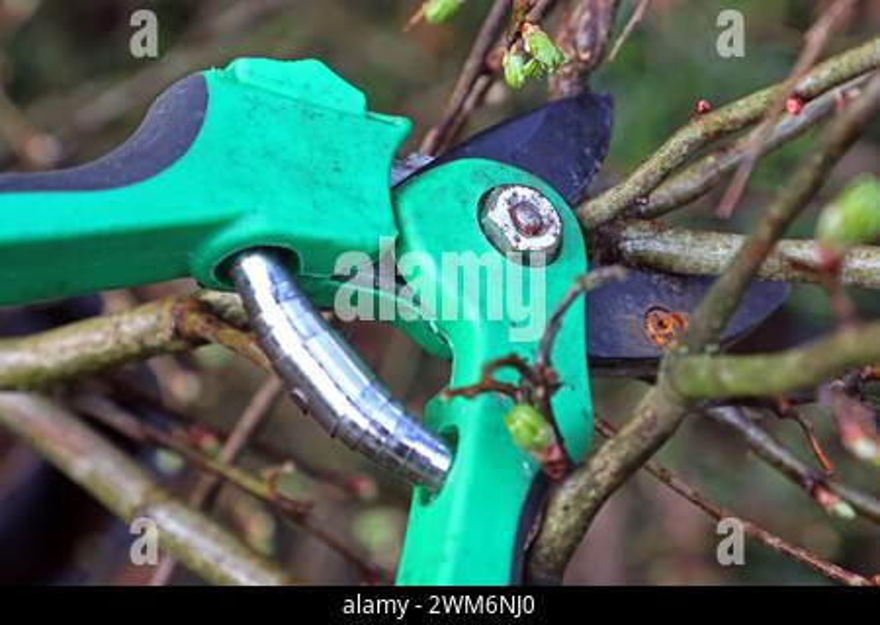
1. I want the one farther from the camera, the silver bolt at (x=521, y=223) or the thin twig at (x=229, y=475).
thin twig
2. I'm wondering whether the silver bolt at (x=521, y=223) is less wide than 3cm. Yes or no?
yes
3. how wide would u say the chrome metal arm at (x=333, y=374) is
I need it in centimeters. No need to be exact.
1
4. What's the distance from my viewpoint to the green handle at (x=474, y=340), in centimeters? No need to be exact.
33
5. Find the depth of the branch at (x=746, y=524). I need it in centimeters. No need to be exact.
36
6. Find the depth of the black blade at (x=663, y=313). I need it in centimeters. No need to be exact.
36
